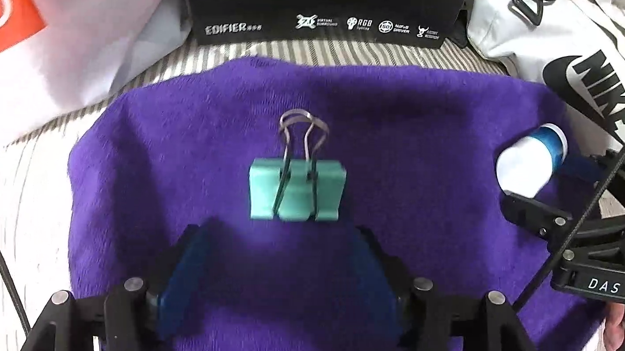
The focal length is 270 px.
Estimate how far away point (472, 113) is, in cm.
14.9
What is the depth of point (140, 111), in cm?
12.2
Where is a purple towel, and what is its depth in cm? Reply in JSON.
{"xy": [278, 340], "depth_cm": 10.2}
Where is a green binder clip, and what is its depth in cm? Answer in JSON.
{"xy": [291, 189], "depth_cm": 11.7}
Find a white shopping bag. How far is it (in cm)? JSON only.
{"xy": [72, 25], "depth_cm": 9.6}
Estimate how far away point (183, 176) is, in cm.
12.9
